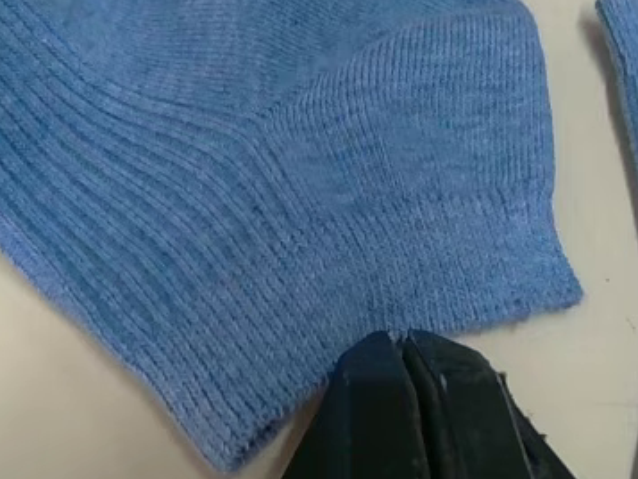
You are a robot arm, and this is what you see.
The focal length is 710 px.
Comparing point (499, 358) with point (499, 81), the nearer to the camera is point (499, 358).
Comparing point (20, 320) with point (533, 117), the nearer to the camera is point (20, 320).
Comparing point (47, 386) with point (613, 220), the nearer to the camera is point (47, 386).
